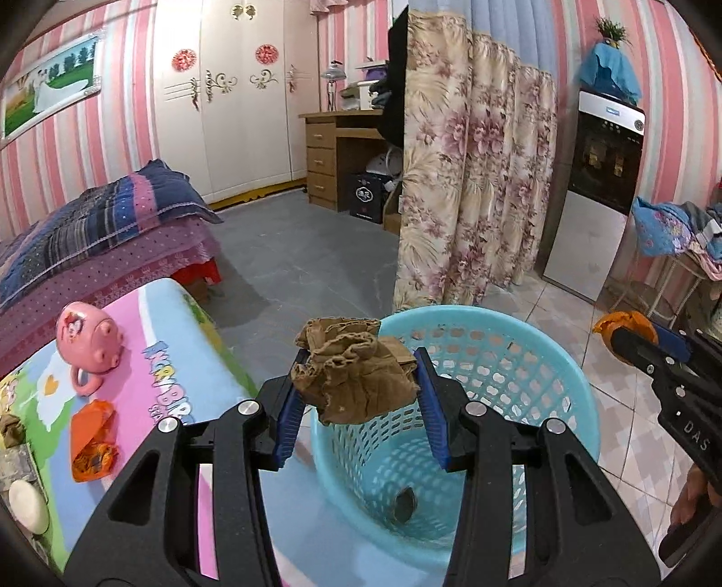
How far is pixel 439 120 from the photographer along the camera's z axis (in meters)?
0.512

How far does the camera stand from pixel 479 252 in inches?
32.77

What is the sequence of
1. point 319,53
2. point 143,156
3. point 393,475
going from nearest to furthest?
point 393,475 < point 143,156 < point 319,53

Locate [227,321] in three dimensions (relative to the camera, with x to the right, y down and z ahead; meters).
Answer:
(-0.530, 0.136, 1.014)

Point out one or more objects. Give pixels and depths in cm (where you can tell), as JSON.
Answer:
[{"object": "colourful table", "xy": [180, 361], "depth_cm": 23.7}, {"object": "floral curtain", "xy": [474, 189], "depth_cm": 66.8}, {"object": "orange wrapper", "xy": [90, 445]}, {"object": "pink pig mug", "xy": [90, 346]}, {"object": "wooden desk", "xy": [334, 148], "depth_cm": 173.8}, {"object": "light blue plastic basket", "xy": [555, 379], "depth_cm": 22.6}]

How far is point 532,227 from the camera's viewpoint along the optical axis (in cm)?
94.8

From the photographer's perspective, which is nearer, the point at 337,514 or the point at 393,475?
the point at 337,514

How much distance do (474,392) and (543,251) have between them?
1.302m

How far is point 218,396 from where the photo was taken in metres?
0.212

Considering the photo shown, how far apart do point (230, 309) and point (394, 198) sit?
1138 millimetres

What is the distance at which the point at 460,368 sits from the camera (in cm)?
32.0

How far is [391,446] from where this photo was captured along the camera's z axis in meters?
0.280

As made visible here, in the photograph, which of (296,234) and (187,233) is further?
(296,234)

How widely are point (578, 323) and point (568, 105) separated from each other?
1188 millimetres

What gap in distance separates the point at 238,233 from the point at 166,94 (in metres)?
1.368

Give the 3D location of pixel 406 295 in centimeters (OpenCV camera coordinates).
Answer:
(12.8, 2.3, 78.5)

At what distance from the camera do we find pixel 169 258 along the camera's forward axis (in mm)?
840

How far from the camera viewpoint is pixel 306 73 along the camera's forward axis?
2076 mm
